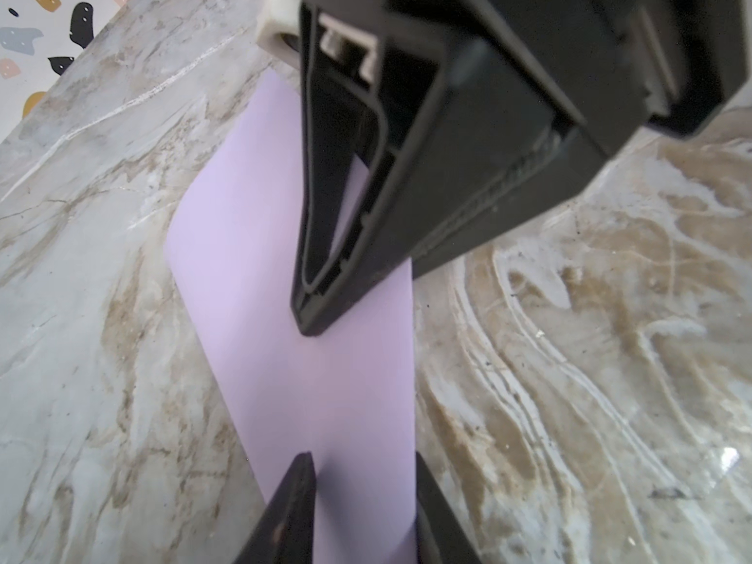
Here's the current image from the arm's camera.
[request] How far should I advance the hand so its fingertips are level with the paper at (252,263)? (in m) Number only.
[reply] 0.066
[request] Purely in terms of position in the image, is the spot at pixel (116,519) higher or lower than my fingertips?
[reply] lower
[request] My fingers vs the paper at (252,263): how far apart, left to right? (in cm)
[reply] left 4.3
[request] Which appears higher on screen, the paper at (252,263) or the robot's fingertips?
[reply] the paper at (252,263)
